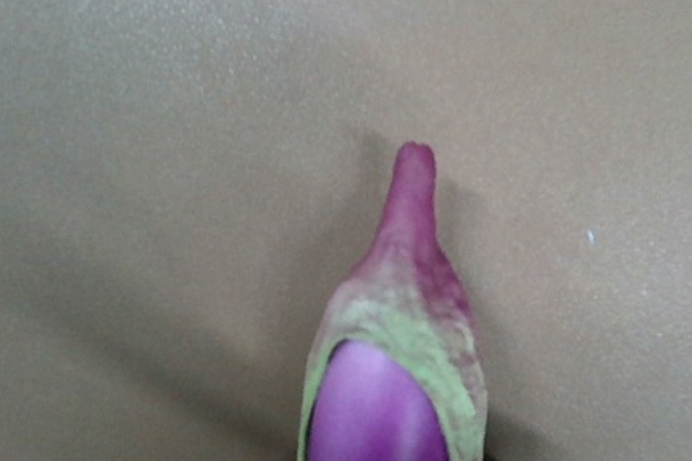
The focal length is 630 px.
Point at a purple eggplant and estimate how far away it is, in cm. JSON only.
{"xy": [394, 395], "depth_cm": 11.0}
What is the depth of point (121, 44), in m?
0.133
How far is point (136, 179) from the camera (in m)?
0.138
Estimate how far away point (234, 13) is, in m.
0.132
